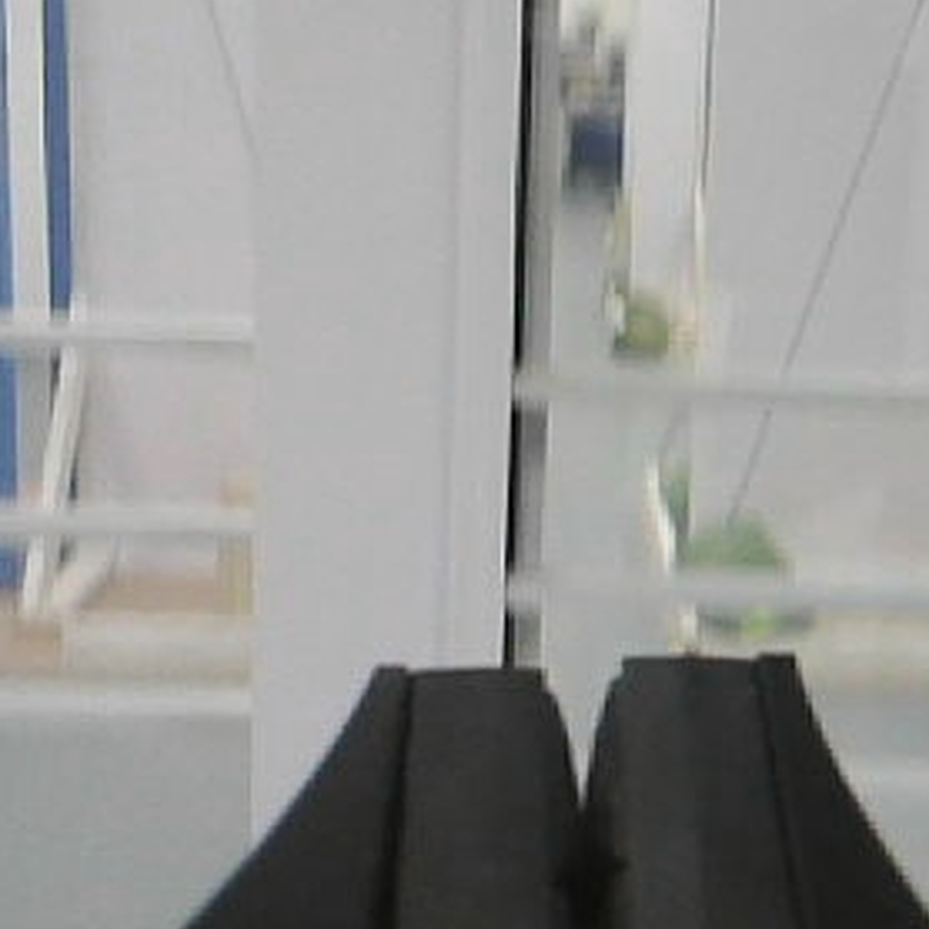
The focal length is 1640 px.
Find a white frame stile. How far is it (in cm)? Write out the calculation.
Position in the image: (385, 195)
Endpoints: (260, 228), (514, 229)
Size in the image = √((514 - 260)² + (229 - 228)²) = 254 px
Physical size ≈ 7.2 cm
Distance = focal length × physical size / size in the image = 1640 × 7.2 / 254 = 46.5 cm
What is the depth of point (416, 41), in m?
0.46
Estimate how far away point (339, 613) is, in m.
0.49
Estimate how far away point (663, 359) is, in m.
0.51
